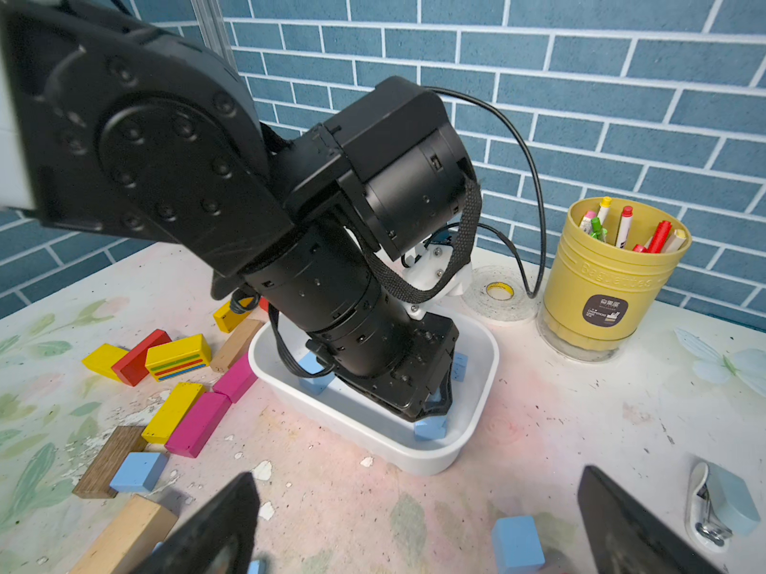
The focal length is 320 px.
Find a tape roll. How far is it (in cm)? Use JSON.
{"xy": [496, 297], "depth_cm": 48.9}
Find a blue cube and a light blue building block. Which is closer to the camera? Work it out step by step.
Blue cube: at (515, 539), depth ≈ 25.0 cm
Light blue building block: at (139, 473), depth ≈ 29.6 cm
Comparison: 25.0 < 29.6
Closer to the camera: blue cube
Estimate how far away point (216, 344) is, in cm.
43.4
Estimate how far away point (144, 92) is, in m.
0.097
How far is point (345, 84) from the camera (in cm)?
57.3
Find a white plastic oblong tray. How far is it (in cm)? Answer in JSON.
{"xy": [426, 461], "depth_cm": 26.6}
